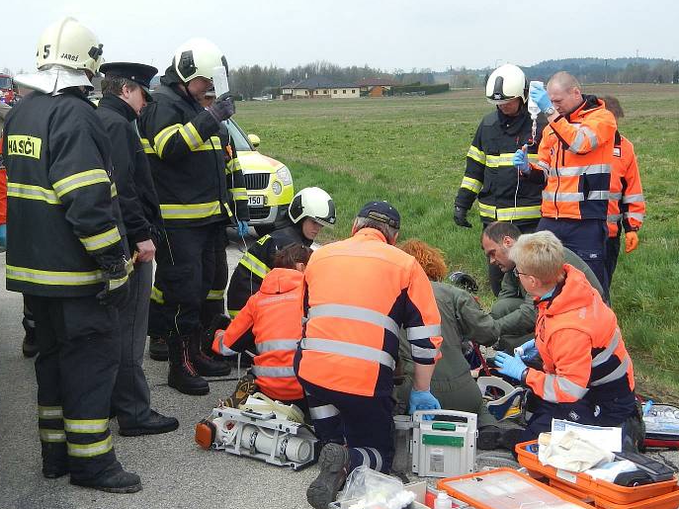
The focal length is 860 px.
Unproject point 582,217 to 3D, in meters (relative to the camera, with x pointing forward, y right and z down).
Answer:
(6.74, 1.90, -0.29)

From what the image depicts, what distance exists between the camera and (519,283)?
673 cm

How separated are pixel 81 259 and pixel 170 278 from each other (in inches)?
75.8

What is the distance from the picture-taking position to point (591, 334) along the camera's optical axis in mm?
4707

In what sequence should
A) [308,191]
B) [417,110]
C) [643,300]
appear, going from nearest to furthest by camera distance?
[308,191]
[643,300]
[417,110]

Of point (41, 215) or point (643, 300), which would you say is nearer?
point (41, 215)

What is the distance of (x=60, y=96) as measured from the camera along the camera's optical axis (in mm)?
4472

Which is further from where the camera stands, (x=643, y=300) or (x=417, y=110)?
(x=417, y=110)

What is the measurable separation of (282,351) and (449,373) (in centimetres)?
105

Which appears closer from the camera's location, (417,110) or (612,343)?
(612,343)

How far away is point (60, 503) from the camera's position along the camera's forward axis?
4.47 meters

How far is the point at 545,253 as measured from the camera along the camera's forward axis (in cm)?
485

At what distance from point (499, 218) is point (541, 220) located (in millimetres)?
535

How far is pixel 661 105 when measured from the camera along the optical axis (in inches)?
2240

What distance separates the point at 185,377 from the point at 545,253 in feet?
9.40

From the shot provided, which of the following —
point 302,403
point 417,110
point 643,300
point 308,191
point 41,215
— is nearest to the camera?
point 41,215

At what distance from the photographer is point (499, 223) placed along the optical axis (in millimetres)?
6327

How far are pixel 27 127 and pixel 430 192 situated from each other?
13070 millimetres

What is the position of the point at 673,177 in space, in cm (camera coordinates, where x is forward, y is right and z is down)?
(1976, 764, -176)

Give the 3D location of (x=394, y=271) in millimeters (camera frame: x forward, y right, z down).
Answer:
(4545, 292, 89)

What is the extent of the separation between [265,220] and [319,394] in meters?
8.50

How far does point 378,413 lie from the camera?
461 centimetres

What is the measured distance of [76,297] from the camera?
4465 millimetres
